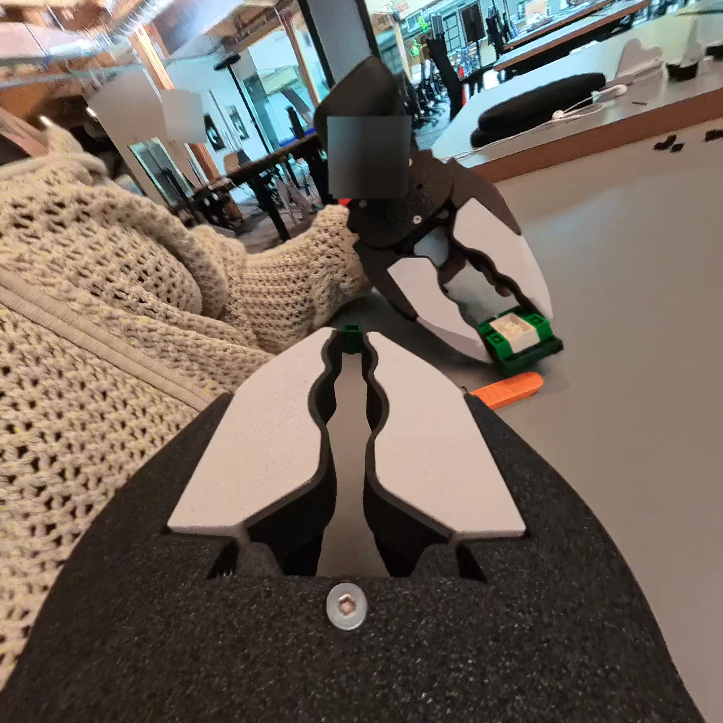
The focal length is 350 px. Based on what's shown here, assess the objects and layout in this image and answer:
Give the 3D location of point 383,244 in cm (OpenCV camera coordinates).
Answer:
(1.4, -8.0, 24.5)

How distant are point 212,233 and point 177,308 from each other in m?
0.11

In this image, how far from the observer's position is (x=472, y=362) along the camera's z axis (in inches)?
9.73

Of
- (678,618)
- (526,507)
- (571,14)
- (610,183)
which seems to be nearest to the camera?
(526,507)

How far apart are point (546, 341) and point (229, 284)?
0.847 feet

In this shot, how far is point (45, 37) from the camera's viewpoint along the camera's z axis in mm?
3897

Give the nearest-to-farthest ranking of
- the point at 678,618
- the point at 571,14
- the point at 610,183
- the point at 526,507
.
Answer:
the point at 526,507
the point at 678,618
the point at 610,183
the point at 571,14

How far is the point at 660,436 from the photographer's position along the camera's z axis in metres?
0.17

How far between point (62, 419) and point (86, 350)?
0.126ft

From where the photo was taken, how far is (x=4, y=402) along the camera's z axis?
0.14 meters

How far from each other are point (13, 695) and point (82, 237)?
0.735ft

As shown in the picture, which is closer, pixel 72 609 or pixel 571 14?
pixel 72 609

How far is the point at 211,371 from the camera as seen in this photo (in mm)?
238

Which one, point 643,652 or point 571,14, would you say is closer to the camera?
point 643,652

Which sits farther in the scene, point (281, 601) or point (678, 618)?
point (678, 618)

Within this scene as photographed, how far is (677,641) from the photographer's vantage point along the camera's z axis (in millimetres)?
115

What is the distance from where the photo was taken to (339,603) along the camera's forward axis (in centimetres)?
5.1

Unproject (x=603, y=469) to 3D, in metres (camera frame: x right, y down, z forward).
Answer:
(0.108, 0.049, 0.163)

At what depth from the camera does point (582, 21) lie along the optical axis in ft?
7.92

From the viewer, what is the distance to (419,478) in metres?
0.07

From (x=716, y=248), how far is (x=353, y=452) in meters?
0.28

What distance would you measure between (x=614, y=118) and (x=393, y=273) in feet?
1.47

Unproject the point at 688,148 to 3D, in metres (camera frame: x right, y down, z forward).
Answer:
(0.350, -0.229, 0.393)
